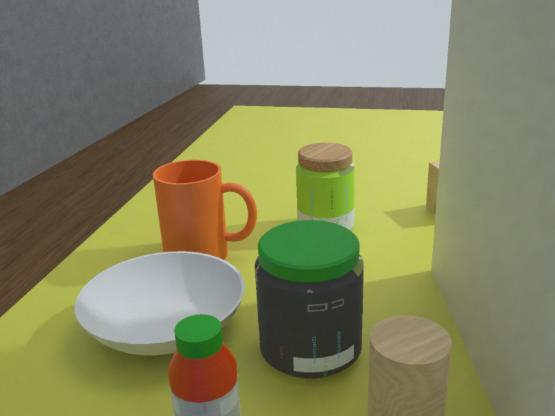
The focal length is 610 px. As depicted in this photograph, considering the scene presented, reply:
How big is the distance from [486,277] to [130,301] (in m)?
0.329

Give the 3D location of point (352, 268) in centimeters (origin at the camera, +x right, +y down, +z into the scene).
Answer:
(5.8, 4.6, 46.5)

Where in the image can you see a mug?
[197,208]

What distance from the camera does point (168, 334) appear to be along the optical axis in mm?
546

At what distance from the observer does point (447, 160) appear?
0.557 metres

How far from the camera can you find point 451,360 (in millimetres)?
504

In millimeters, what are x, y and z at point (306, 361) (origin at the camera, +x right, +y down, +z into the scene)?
(23, 120, 477)

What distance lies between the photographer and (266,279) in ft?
1.532

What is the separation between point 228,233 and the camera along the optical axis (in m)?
0.668

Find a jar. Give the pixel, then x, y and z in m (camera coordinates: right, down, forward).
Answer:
[309, 298], at (0.024, 0.067, 0.452)

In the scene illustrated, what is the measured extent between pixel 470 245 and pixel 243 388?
0.216m

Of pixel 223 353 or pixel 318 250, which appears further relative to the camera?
pixel 318 250

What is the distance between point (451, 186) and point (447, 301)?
11.2 centimetres

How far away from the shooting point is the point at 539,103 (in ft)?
1.153

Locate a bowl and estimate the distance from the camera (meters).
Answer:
(157,299), 0.596 meters

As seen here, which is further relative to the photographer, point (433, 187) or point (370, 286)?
point (433, 187)

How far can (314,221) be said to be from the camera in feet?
1.682

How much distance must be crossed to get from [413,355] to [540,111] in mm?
165

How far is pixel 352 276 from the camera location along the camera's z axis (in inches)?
18.25

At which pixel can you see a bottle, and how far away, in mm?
[202,370], 382 mm
